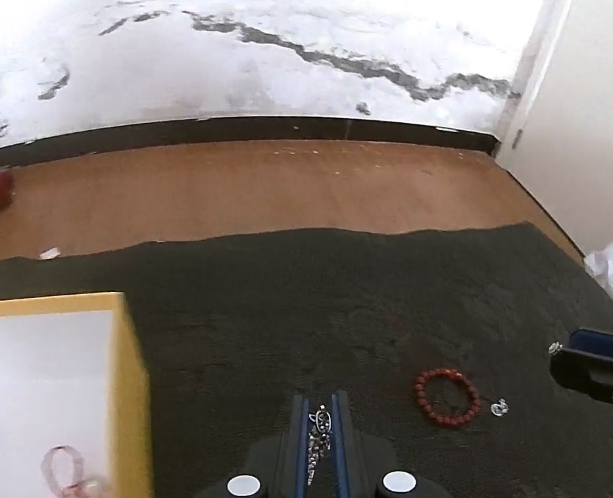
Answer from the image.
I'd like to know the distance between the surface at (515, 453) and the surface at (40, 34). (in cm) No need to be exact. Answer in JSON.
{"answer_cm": 164}
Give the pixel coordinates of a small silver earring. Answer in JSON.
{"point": [500, 406]}
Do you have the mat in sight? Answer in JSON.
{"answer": true}
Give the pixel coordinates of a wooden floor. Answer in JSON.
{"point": [246, 188]}
